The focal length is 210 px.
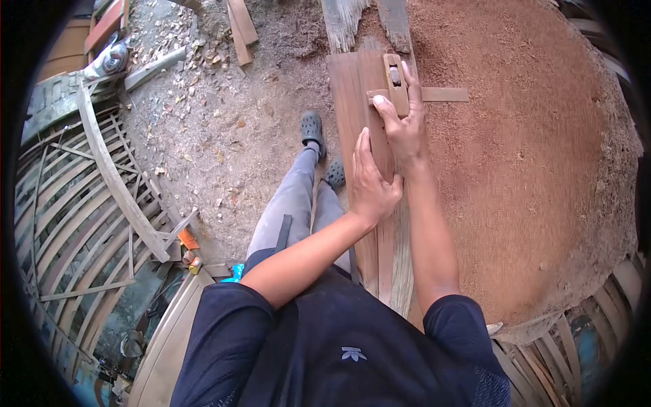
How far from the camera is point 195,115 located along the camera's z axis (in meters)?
1.12

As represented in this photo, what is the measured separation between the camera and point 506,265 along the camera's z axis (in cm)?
54.1

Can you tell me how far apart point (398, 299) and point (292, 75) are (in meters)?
1.17

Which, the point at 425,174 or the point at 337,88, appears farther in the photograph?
the point at 337,88

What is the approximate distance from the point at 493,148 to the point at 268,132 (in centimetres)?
114.9

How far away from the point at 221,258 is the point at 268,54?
1761 mm

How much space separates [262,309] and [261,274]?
0.175 feet

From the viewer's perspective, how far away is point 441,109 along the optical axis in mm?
454

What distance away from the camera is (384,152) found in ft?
1.14

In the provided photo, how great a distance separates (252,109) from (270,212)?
81.5 cm

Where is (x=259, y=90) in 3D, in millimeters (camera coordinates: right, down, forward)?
(-422, -649, 1025)

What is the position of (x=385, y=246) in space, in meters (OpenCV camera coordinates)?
(0.115, 0.095, 0.442)

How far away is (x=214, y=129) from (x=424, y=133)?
4.389 feet

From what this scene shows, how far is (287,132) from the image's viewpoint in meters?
1.17

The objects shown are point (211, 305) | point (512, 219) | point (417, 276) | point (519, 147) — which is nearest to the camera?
point (211, 305)

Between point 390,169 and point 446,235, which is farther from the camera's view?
point 390,169

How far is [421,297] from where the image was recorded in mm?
351

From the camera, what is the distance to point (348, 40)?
1.072 feet

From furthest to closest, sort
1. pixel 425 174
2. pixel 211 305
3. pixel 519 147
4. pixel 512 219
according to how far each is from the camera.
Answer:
1. pixel 512 219
2. pixel 519 147
3. pixel 425 174
4. pixel 211 305

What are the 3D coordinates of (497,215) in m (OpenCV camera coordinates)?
(0.514, 0.036, 0.502)

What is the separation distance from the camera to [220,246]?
1.69 metres

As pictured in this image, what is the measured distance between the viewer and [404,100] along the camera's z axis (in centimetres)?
27.2
